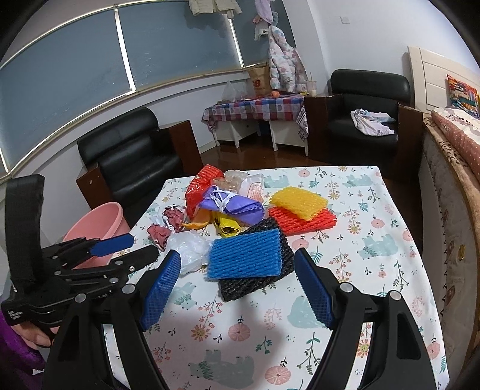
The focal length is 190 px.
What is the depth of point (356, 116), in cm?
102.6
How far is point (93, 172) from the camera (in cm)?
84.8
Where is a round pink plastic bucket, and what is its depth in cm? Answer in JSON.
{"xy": [104, 222], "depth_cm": 41.2}
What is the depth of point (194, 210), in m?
0.294
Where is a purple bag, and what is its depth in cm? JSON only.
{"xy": [247, 210], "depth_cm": 26.6}
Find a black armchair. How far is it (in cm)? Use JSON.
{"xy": [129, 156], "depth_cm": 133.0}
